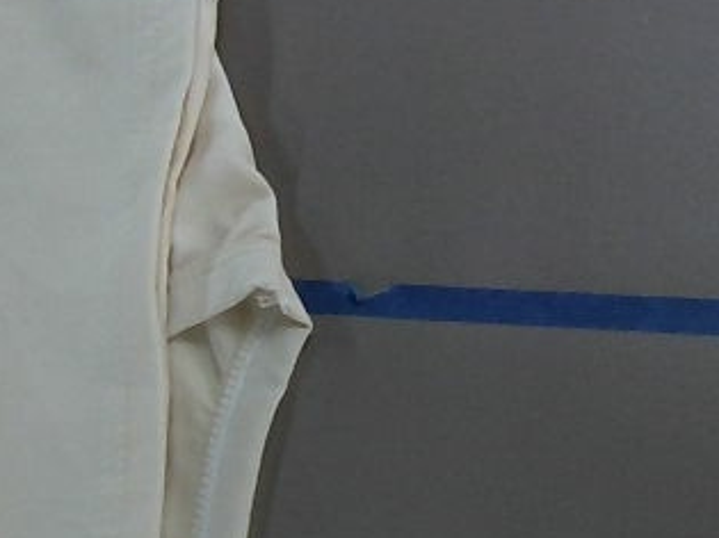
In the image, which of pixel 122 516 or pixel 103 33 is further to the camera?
pixel 103 33

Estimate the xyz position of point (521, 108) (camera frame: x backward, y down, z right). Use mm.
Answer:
(-302, -46, 47)

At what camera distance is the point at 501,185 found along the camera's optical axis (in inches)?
11.66

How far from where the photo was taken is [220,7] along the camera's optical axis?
34.8 centimetres

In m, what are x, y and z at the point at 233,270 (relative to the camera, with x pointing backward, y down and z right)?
(-0.297, 0.000, -0.034)

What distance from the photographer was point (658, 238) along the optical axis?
0.911 ft

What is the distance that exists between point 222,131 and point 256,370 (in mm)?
73

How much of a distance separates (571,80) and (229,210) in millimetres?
105

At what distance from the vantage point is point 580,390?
10.61 inches

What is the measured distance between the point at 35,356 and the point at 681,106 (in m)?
0.20

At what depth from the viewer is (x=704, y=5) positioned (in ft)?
0.98

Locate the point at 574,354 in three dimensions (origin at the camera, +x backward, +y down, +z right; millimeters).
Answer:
(-273, 23, 56)

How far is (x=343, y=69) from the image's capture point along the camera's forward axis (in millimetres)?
325

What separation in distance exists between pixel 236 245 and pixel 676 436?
0.13m

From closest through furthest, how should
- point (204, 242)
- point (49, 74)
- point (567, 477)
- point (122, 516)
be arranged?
1. point (567, 477)
2. point (122, 516)
3. point (204, 242)
4. point (49, 74)

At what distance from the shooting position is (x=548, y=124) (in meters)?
0.30

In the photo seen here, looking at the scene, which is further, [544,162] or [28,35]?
[28,35]

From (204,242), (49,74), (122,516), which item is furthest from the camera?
(49,74)

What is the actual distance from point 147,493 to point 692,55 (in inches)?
7.56

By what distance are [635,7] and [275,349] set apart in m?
0.14

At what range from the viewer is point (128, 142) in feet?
1.06

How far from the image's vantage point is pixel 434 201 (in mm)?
300

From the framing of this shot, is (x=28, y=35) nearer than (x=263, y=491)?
No
